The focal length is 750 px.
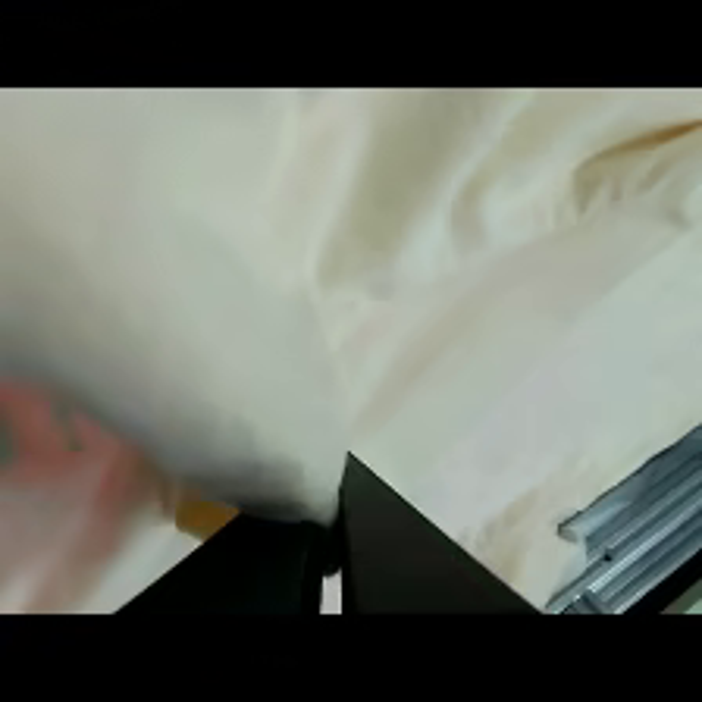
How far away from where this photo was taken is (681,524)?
56.4 centimetres

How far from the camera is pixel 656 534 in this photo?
21.80 inches

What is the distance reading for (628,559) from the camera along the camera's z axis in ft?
1.80

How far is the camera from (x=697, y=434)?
1.641 ft

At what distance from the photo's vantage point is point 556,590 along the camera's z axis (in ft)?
1.63

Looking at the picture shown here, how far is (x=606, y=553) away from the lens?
0.55 metres

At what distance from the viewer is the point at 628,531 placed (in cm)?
55.1
